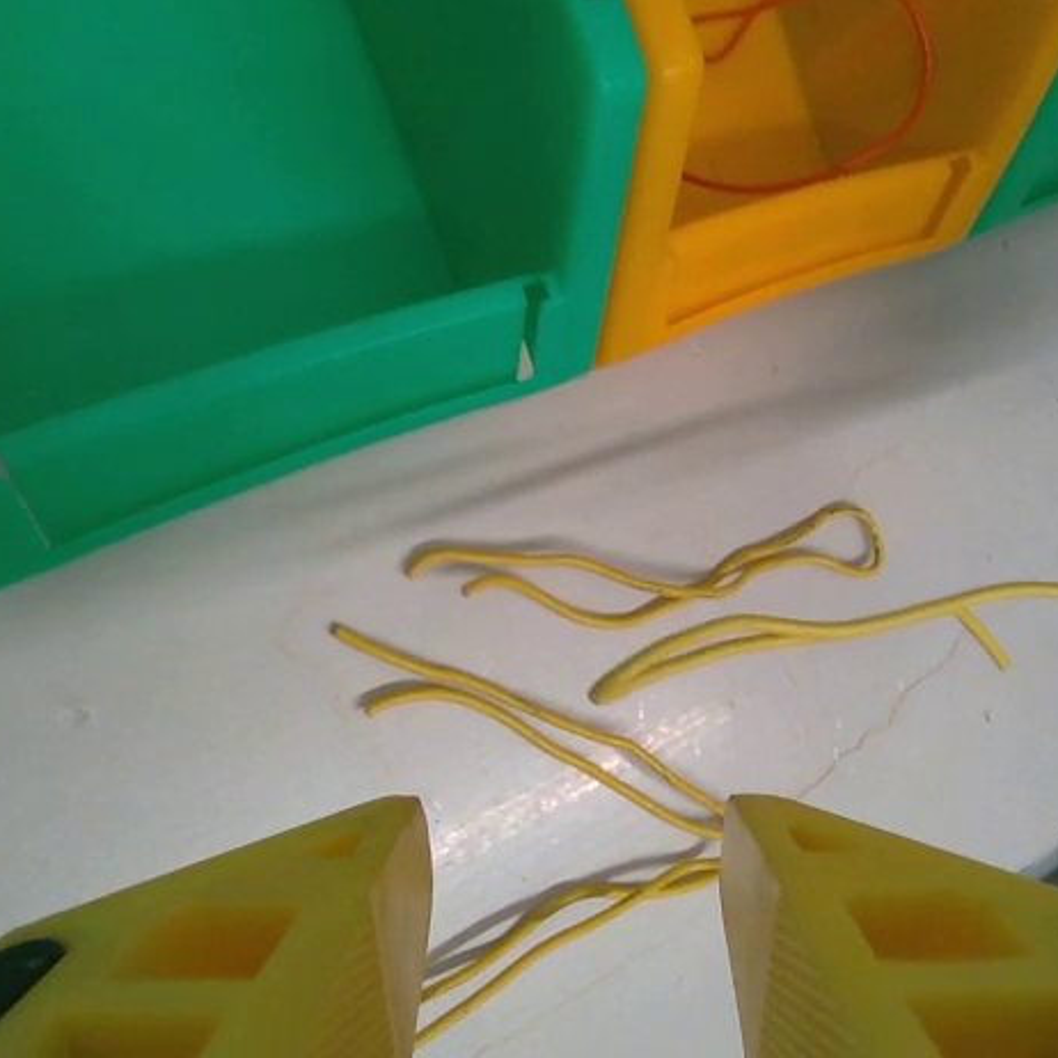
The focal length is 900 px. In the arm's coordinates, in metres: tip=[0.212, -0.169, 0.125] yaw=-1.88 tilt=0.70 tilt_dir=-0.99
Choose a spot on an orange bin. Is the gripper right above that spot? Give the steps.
Orange bin: pixel (825, 79)
Spot straight below the gripper: (330, 707)
Error right in the picture ~ 0.127 m
Error up in the picture ~ 0.160 m
Picture right, in the arm's axes = (cos(yaw), sin(yaw)) = (cos(-1.88), sin(-1.88)) = (-0.304, -0.953)
Picture up, in the arm's axes = (-sin(yaw), cos(yaw)) = (0.953, -0.304)
Move = error right * picture right + error up * picture up = 0.127 * (-0.304, -0.953) + 0.160 * (0.953, -0.304) = (0.114, -0.170) m
Target = tip + move = (0.212, -0.169) + (0.114, -0.170) = (0.326, -0.339) m
Distance to move = sqrt(0.114**2 + (-0.170)**2) = 0.205 m
Lined up (within 0.02 m)? 0.205 >= 0.02, so no
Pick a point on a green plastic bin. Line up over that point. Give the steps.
Green plastic bin: pixel (184, 232)
Spot straight below the gripper: (330, 707)
Error right in the picture ~ -0.031 m
Error up in the picture ~ 0.096 m
Picture right, in the arm's axes = (cos(yaw), sin(yaw)) = (cos(-1.88), sin(-1.88)) = (-0.304, -0.953)
Picture up, in the arm's axes = (-sin(yaw), cos(yaw)) = (0.953, -0.304)
Move = error right * picture right + error up * picture up = -0.031 * (-0.304, -0.953) + 0.096 * (0.953, -0.304) = (0.101, 0.000) m
Target = tip + move = (0.212, -0.169) + (0.101, 0.000) = (0.313, -0.169) m
Distance to move = sqrt(0.101**2 + 0.000**2) = 0.101 m
Lined up before moving (within 0.02 m)? 0.101 >= 0.02, so no
